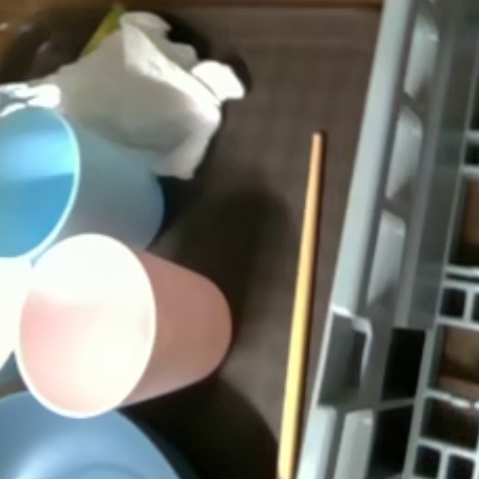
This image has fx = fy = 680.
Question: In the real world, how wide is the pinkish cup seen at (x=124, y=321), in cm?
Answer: Probably around 7 cm.

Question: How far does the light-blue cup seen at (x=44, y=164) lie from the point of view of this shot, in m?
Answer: Depth: 0.35 m.

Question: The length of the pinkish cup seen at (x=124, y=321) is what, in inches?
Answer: 4 in end to end.

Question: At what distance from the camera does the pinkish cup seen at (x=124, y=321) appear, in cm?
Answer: 31 cm from the camera.

